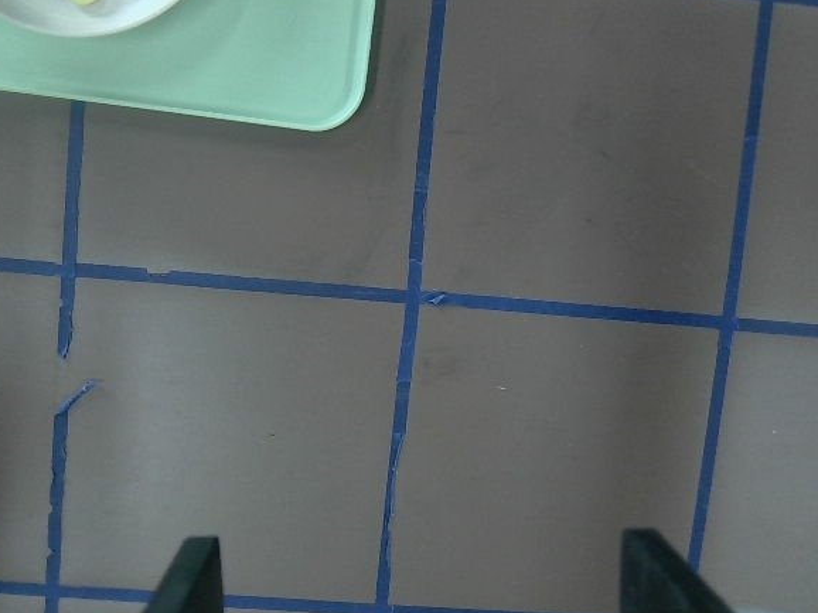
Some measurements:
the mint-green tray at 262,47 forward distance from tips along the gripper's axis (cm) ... 31.1
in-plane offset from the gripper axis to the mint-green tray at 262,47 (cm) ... left: 8.7, up: 20.8
